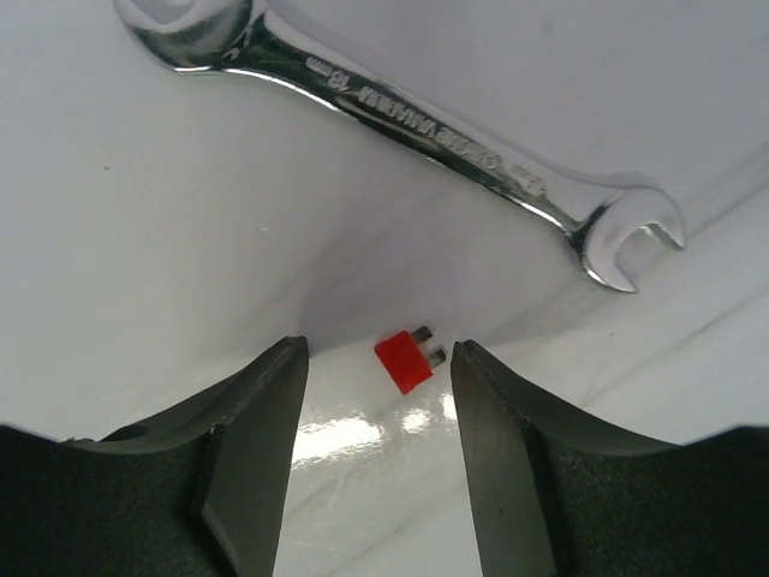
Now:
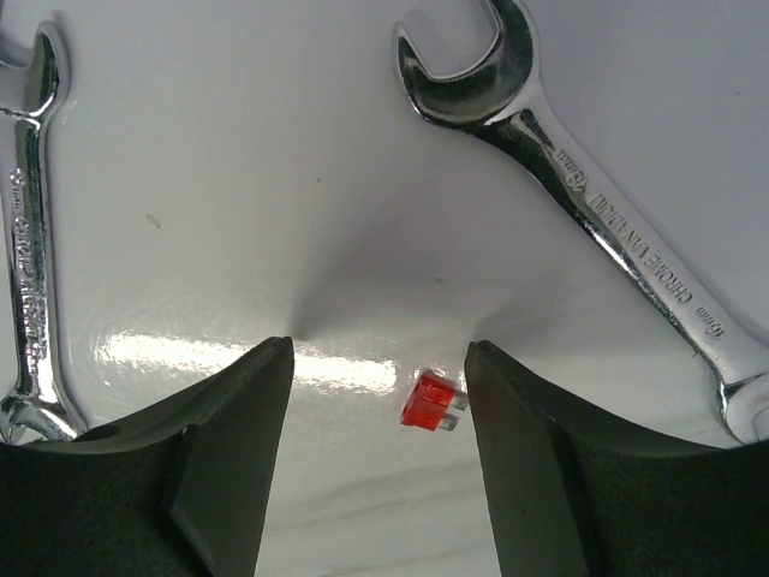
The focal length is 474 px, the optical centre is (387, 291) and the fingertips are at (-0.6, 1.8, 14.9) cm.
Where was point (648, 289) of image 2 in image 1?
[457, 164]
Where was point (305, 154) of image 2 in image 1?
[78, 142]
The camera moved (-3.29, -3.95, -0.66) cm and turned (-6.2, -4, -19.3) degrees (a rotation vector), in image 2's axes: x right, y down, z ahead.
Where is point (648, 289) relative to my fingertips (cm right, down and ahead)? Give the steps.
Same point in image 1: (457, 164)
Lens distortion: small
With the camera's turn undone = (457, 164) rotated by (6.2, 4, 19.3) degrees = (543, 144)
Parallax in y = 144 - 289 = -145 px
Pixels from centre = 144 - 291 = -147 px
Depth = (focal length * move down - pixels from centre * move ahead) / parallax = (474 * (-3.95) - (-147) * (-0.66)) / (-145) = (-1872.3 - 97.02) / (-145) = -1969.32 / (-145) = 13.6 cm
Right of the camera = (x - centre x) * depth / focal length = (648 - 387) * 13.6 / 474 = 7.5 cm
Down from the camera = (y - centre y) * depth / focal length = (289 - 291) * 13.6 / 474 = -0.1 cm
Offset = (right, down, depth) - fingertips = (7.5, -0.1, 13.6) - (-0.6, 1.8, 14.9) = (8.1, -1.9, -1.3) cm
Is that point where the fingertips would close? no
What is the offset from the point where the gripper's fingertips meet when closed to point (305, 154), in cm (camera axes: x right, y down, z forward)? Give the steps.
Same point in image 1: (78, 142)
Lens distortion: small
With the camera's turn undone = (78, 142) rotated by (6.2, 4, 19.3) degrees = (183, 0)
Parallax in y = 0 - 154 = -154 px
Pixels from centre = 0 - 291 = -291 px
Depth = (focal length * move down - pixels from centre * move ahead) / parallax = (474 * (-3.95) - (-291) * (-0.66)) / (-154) = (-1872.3 - 192.06) / (-154) = -2064.36 / (-154) = 13.4 cm
Right of the camera = (x - centre x) * depth / focal length = (305 - 387) * 13.4 / 474 = -2.3 cm
Down from the camera = (y - centre y) * depth / focal length = (154 - 291) * 13.4 / 474 = -3.9 cm
Offset = (right, down, depth) - fingertips = (-2.3, -3.9, 13.4) - (-0.6, 1.8, 14.9) = (-1.7, -5.7, -1.5) cm
Is that point where the fingertips would close? no
